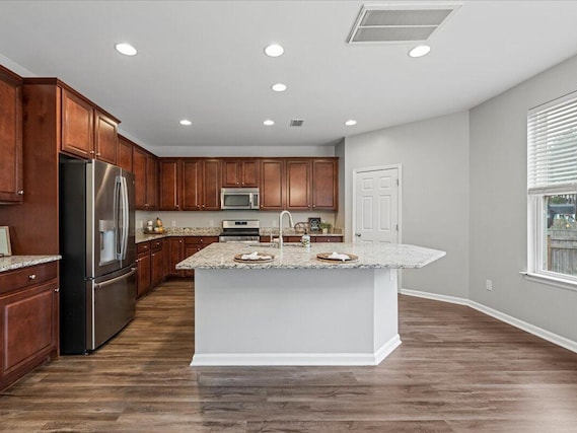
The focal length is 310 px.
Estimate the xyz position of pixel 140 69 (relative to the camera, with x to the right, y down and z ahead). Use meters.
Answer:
(-1.35, -1.34, 2.93)

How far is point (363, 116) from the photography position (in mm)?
4280

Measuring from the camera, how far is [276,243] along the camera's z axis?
3.34m

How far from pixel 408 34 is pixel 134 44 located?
2102 millimetres

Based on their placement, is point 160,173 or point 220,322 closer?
point 220,322

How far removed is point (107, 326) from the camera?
303 centimetres

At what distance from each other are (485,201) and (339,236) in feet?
7.80

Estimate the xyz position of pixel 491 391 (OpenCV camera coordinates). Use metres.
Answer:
(1.39, 1.20, 2.11)

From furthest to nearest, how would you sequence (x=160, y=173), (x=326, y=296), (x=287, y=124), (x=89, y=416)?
(x=160, y=173)
(x=287, y=124)
(x=326, y=296)
(x=89, y=416)

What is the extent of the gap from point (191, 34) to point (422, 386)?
306 cm

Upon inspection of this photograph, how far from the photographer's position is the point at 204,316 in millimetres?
2569

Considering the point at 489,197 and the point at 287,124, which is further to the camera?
the point at 287,124

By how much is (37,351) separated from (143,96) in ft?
8.70

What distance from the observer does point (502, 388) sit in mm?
2142

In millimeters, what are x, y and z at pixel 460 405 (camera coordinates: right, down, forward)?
(1103, 1205, 1971)

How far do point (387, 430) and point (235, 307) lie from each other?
53.3 inches

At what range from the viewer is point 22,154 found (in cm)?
267

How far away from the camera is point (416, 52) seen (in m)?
2.58

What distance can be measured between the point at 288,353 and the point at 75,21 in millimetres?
2882

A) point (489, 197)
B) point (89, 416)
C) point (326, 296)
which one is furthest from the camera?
point (489, 197)

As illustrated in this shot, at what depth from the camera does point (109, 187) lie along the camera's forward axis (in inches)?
119

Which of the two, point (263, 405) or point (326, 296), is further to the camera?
point (326, 296)

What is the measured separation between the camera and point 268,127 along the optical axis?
4.81 meters
